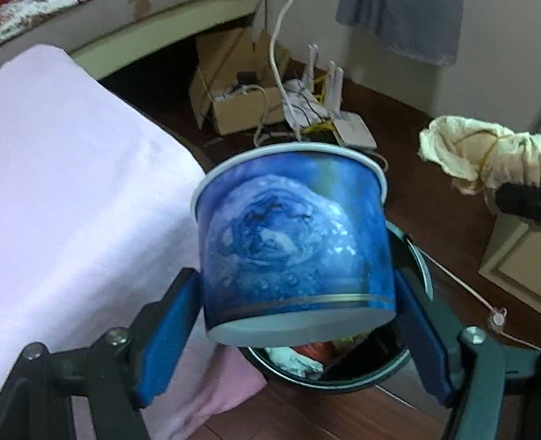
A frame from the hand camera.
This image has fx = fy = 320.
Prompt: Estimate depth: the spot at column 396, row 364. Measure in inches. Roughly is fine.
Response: about 11 in

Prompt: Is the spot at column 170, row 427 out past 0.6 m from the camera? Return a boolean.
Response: false

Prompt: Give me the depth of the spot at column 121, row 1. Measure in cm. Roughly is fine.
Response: about 54 cm

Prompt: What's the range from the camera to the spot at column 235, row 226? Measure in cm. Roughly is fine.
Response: about 10 cm

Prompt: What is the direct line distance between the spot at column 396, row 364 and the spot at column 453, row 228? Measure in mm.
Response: about 511 mm

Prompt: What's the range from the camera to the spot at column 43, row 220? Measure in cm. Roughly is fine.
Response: about 16 cm

